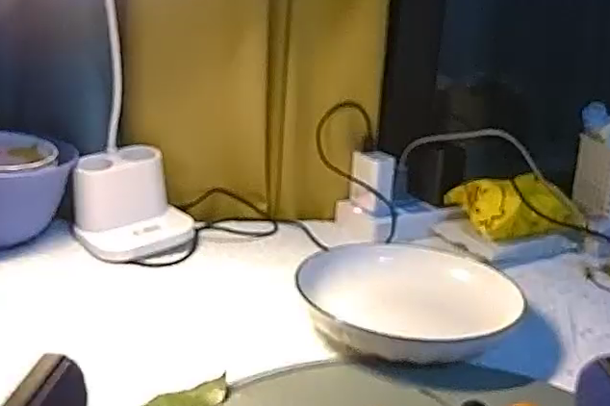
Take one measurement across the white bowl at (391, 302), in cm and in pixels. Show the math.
True size ~ 17.1 cm
Opposite edges: (298, 290), (522, 318)
Size in the image = sqrt((522 - 298)**2 + (318 - 290)**2) = 226 px
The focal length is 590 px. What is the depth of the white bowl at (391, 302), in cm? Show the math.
Depth = focal length * true size / size in the image = 590 * 17.1 / 226 = 44.6 cm
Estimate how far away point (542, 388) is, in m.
0.368
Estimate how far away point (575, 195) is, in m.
0.699
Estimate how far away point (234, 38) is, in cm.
54.5
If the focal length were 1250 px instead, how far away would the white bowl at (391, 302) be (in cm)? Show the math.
Depth = focal length * true size / size in the image = 1250 * 17.1 / 226 = 94.6 cm
